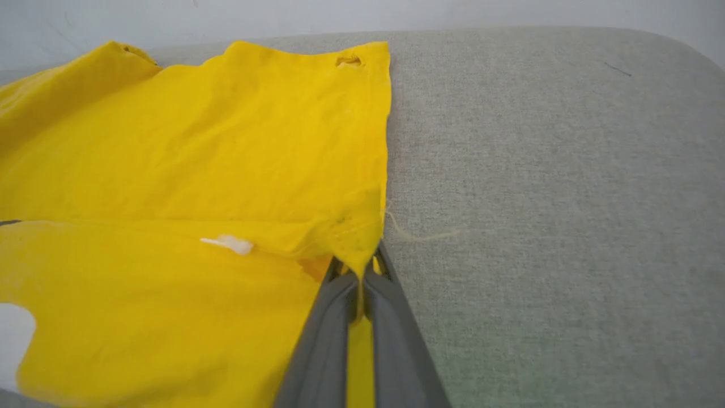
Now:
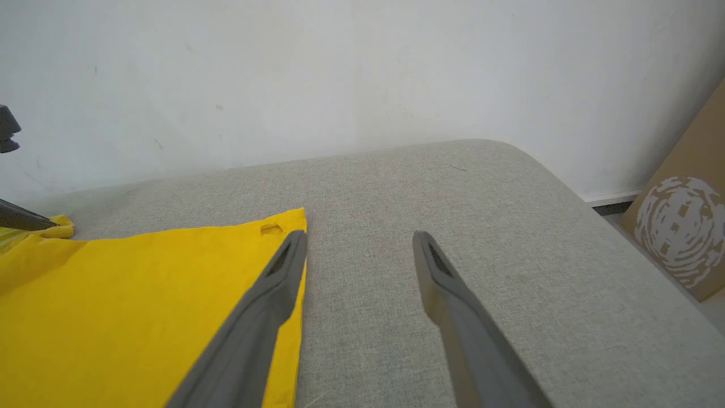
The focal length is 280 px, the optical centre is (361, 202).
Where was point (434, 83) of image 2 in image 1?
out of view
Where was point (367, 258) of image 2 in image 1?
[463, 195]
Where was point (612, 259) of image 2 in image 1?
out of view
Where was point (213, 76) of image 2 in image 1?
out of view
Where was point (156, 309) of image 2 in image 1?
[165, 219]
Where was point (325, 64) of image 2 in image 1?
out of view
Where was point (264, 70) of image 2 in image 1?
out of view
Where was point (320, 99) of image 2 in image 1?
out of view
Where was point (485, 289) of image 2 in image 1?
[657, 284]
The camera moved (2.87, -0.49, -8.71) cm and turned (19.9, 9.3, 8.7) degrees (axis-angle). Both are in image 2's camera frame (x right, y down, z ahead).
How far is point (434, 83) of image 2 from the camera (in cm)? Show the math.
Match in image 1: out of view, so can't triangulate
Depth ~ 48.2 cm
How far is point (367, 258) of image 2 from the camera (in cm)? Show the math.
Match in image 1: (463, 195)
Lens distortion: small
With the camera's turn undone = (463, 195) rotated by (-19.9, -9.3, -8.7) degrees = (422, 281)
Shift in x = 422 - 367 = 55 px
Pixels from centre = 422 - 361 = 61 px
Depth = (focal length * move right - pixels from centre * move ahead) / shift = (280 * 2.87 - 61 * (-8.71)) / 55 = (803.6 - (-531.31)) / 55 = 1334.91 / 55 = 24.3 cm
